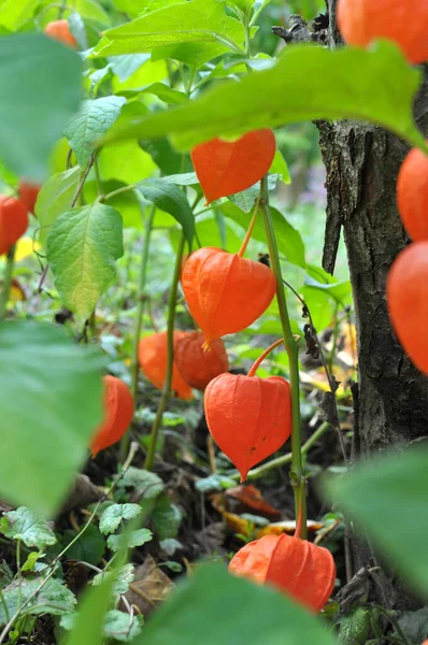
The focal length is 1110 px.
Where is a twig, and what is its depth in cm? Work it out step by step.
Pixel: (328, 374)
Edge pixels: (283, 280), (345, 464)
Size in the image = √((345 - 283)² + (464 - 280)²) = 194 px
Real size ≈ 11.3 cm
Distance = focal length × real size / size in the image = 1110 × 11.3 / 194 = 64.7 cm
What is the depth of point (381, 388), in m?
0.623
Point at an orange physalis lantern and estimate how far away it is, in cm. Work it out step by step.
Pixel: (248, 415)
Edge pixels: (242, 481), (271, 345)
Size in the image = √((271 - 242)² + (481 - 345)²) = 139 px
Real size ≈ 7.1 cm
Distance = focal length × real size / size in the image = 1110 × 7.1 / 139 = 56.7 cm
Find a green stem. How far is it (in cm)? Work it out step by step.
Pixel: (291, 359)
Edge pixels: (266, 178), (304, 536)
Size in the image = √((304 - 266)² + (536 - 178)²) = 360 px
Real size ≈ 18.8 cm
Distance = focal length × real size / size in the image = 1110 × 18.8 / 360 = 58.0 cm
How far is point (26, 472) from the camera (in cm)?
35.9
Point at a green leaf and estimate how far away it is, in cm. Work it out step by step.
Pixel: (233, 612)
Edge pixels: (156, 612), (328, 631)
Size in the image = √((328 - 156)² + (631 - 612)²) = 173 px
Real size ≈ 5.8 cm
Distance = focal length × real size / size in the image = 1110 × 5.8 / 173 = 37.2 cm
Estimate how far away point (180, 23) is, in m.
0.591
